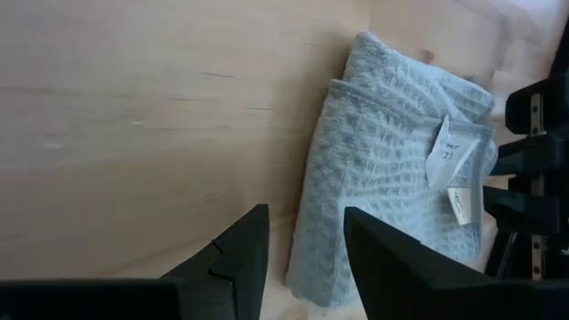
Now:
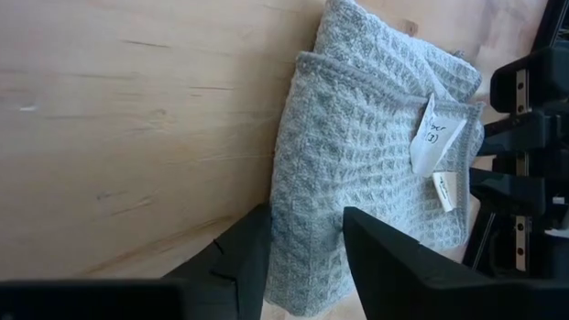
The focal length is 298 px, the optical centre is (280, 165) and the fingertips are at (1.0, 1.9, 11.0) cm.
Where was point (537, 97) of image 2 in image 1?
[551, 121]
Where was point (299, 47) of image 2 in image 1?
[331, 75]
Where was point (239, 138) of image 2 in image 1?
[278, 150]
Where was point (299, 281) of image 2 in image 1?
[325, 274]
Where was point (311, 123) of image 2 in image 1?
[340, 138]
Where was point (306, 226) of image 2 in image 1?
[332, 225]
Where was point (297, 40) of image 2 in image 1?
[330, 70]
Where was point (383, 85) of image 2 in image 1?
[402, 108]
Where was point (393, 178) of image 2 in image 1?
[409, 190]
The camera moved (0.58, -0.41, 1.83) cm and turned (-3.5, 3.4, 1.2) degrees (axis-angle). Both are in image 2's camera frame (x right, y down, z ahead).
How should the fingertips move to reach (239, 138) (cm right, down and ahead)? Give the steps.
Match in image 1: (278, 150)
Lens distortion: small
Without the rotation = (278, 150) rotated by (3.5, -3.4, -1.2) degrees = (260, 132)
Shift in x = 260 - 239 = 21 px
Pixels from centre = 260 - 280 = -20 px
Depth = (focal length * move right - pixels from centre * move ahead) / shift = (298 * 0.58 - (-20) * 1.83) / 21 = (172.84 - (-36.6)) / 21 = 209.44 / 21 = 10.0 cm
Right of the camera = (x - centre x) * depth / focal length = (239 - 280) * 10.0 / 298 = -1.4 cm
Down from the camera = (y - centre y) * depth / focal length = (138 - 165) * 10.0 / 298 = -0.9 cm
Offset = (right, down, depth) - fingertips = (-1.4, -0.9, 10.0) - (1.0, 1.9, 11.0) = (-2.4, -2.8, -1.0) cm
Is that point where the fingertips would close? no
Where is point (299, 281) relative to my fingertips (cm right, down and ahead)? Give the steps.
Match in image 1: (325, 274)
Lens distortion: small
Without the rotation = (325, 274) rotated by (3.5, -3.4, -1.2) degrees = (308, 252)
Shift in y = 252 - 281 = -29 px
Pixels from centre = 252 - 165 = 87 px
Depth = (focal length * move down - pixels from centre * move ahead) / shift = (298 * (-0.41) - 87 * 1.83) / (-29) = (-122.18 - 159.21) / (-29) = -281.39 / (-29) = 9.7 cm
Right of the camera = (x - centre x) * depth / focal length = (299 - 280) * 9.7 / 298 = 0.6 cm
Down from the camera = (y - centre y) * depth / focal length = (281 - 165) * 9.7 / 298 = 3.8 cm
Offset = (right, down, depth) - fingertips = (0.6, 3.8, 9.7) - (1.0, 1.9, 11.0) = (-0.4, 1.9, -1.3) cm
Is that point where the fingertips would close? maybe
